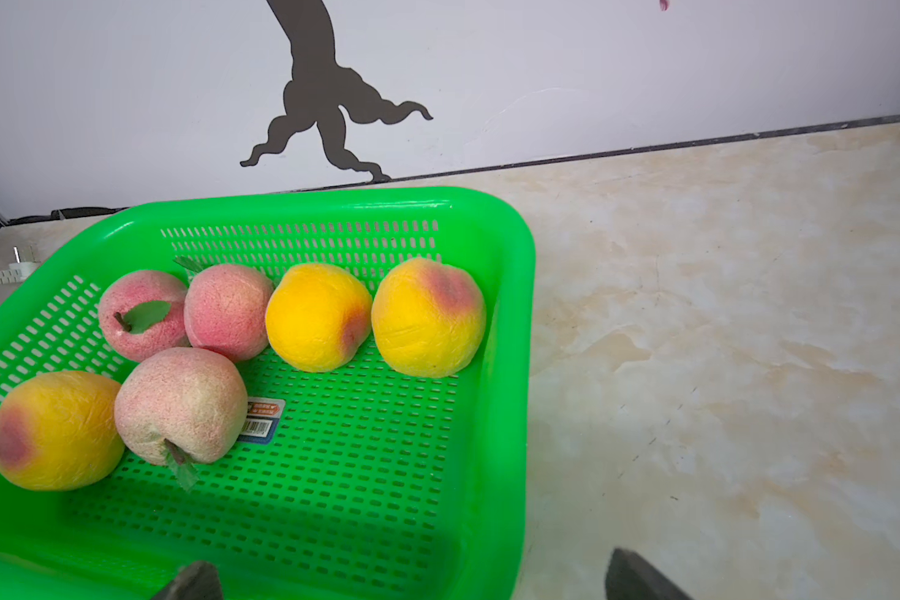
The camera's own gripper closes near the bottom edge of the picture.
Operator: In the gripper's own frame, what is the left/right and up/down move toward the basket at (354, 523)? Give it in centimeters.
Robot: 3.7 cm to the left / 12.0 cm down
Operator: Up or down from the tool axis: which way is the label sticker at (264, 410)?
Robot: Down
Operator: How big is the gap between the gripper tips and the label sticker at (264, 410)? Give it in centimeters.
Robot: Approximately 25.2 cm
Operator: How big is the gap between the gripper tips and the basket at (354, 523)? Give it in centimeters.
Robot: Approximately 17.5 cm
